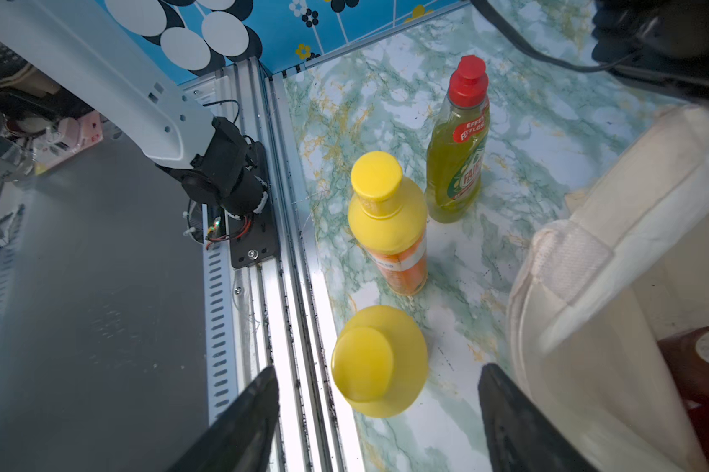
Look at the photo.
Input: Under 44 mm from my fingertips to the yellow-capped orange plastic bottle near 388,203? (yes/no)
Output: no
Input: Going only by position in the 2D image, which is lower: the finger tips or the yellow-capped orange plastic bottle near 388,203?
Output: the finger tips
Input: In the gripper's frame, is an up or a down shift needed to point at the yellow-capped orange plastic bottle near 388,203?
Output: up
